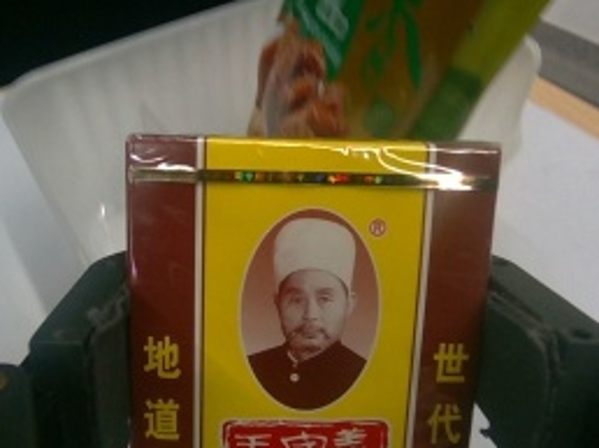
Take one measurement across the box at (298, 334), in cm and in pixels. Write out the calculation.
True size: about 5.7 cm
Opposite edges: (131, 334), (479, 334)
Size in pixels = 479 - 131 = 348 px
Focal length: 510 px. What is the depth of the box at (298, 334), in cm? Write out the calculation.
Depth = focal length * true size / size in pixels = 510 * 5.7 / 348 = 8.4 cm
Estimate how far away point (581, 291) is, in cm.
26.1
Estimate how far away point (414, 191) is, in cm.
7.9
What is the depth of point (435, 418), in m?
0.084
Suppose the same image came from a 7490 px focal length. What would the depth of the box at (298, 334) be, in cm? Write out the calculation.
Depth = focal length * true size / size in pixels = 7490 * 5.7 / 348 = 122.7 cm
